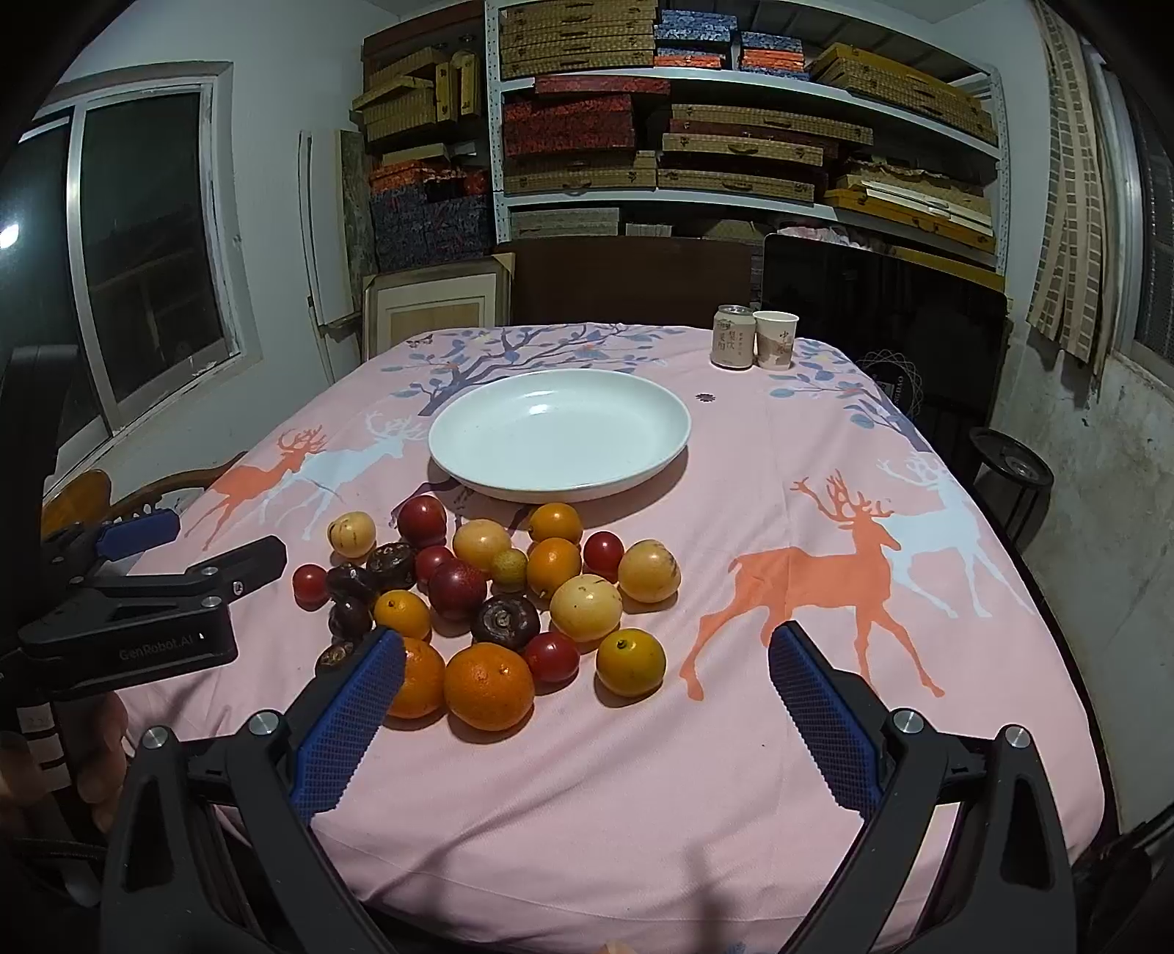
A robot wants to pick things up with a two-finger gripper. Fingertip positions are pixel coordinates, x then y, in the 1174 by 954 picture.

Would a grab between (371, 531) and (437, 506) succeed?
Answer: No

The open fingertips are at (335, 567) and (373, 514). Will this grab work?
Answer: Yes

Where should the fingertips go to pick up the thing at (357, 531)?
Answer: [[321, 554], [387, 525]]

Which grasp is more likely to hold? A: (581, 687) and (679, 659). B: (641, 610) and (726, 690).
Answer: A

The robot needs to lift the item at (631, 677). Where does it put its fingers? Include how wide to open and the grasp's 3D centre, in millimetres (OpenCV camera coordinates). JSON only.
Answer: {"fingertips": [[577, 669], [685, 674]], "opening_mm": 59, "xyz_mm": [22, 94, 233]}

